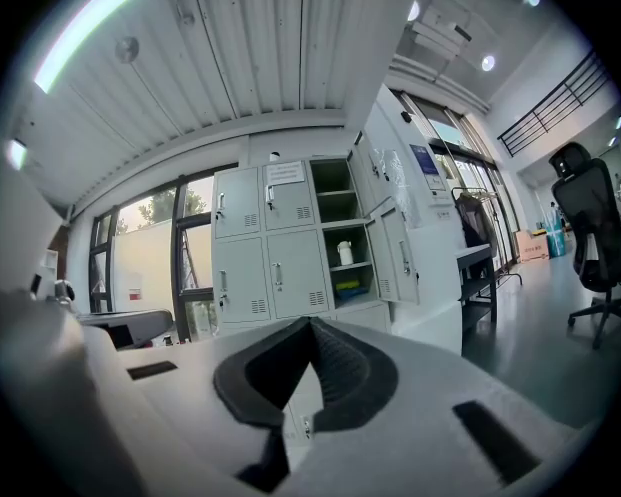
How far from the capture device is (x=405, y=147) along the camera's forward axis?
4.938 ft

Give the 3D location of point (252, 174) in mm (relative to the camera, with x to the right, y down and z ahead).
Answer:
(-353, -450, 826)

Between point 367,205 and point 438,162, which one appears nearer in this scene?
point 367,205

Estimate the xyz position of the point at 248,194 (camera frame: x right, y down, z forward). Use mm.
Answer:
(-357, -311, 802)

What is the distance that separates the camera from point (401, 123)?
5.220 feet

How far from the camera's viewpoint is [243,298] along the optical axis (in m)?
0.708

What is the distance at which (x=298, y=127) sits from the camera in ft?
4.759

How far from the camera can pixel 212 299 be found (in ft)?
4.448

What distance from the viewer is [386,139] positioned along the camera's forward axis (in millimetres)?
1502

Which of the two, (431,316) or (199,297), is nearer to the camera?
(431,316)

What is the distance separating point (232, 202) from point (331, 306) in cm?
78.8

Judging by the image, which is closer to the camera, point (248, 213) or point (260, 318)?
point (260, 318)

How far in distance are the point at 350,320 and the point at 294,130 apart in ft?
6.221

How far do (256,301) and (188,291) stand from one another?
1.224 m

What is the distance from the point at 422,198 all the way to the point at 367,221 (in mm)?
1171

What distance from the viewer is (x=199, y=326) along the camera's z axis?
133.5 centimetres

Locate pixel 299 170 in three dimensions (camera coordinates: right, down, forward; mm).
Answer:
(-66, -471, 846)

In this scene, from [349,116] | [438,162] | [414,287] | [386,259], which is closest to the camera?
[414,287]

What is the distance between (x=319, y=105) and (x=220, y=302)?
2113 mm

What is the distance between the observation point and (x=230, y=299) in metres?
0.702

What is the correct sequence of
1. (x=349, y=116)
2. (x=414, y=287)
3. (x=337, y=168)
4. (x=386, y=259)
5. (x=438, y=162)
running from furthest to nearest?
(x=438, y=162) → (x=349, y=116) → (x=337, y=168) → (x=386, y=259) → (x=414, y=287)

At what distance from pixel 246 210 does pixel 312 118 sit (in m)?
1.393

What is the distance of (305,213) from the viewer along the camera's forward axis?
0.803 metres
